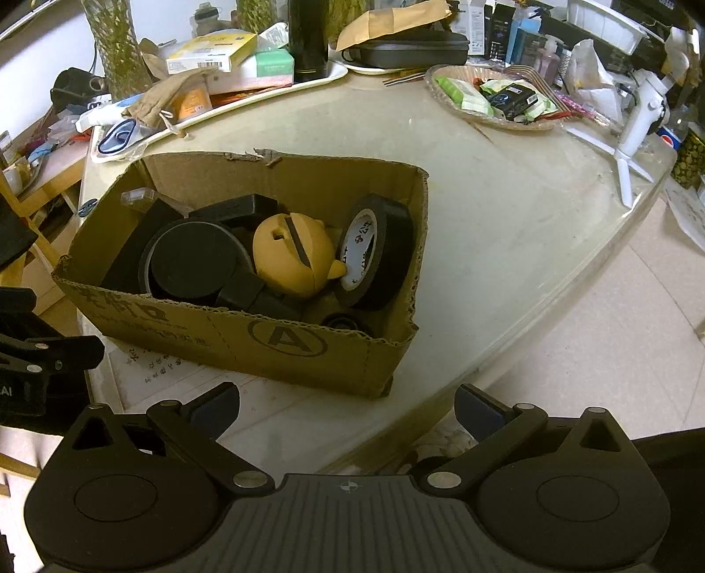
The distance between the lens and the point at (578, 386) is 0.24 m.
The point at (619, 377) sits 0.24 m from the camera.
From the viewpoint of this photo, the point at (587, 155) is 0.39 m away.
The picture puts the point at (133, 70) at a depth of 0.36 m.
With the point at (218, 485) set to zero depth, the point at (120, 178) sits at 0.15 m.
